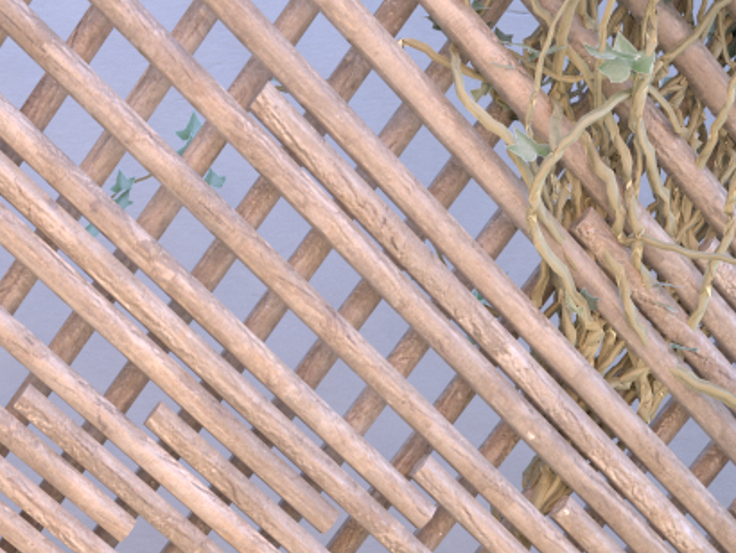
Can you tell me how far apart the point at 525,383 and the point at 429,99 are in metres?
0.31

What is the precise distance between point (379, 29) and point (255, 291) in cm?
146

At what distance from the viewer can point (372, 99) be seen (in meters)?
3.35

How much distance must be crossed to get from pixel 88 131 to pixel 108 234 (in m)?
1.52

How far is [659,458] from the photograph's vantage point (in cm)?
193

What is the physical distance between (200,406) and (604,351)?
0.50 m

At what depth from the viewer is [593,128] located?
6.40ft

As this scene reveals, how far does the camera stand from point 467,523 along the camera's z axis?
6.11ft

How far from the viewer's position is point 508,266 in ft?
11.1

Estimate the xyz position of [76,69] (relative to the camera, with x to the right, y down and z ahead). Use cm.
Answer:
(-30, -19, 176)

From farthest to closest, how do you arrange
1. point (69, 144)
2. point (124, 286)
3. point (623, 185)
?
point (69, 144), point (623, 185), point (124, 286)

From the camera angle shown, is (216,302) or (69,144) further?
(69,144)

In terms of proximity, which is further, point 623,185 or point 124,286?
point 623,185

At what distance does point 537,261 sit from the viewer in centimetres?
339

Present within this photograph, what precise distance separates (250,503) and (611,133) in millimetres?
556

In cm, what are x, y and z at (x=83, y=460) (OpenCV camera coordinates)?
(-31, 18, 173)

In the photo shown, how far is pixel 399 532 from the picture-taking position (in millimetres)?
1834

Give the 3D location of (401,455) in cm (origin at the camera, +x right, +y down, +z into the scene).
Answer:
(4, 19, 191)

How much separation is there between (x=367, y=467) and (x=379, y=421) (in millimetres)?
1490

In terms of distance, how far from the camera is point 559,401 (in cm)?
190

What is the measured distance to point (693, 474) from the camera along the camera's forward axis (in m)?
2.02

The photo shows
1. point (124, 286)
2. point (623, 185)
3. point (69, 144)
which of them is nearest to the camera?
point (124, 286)
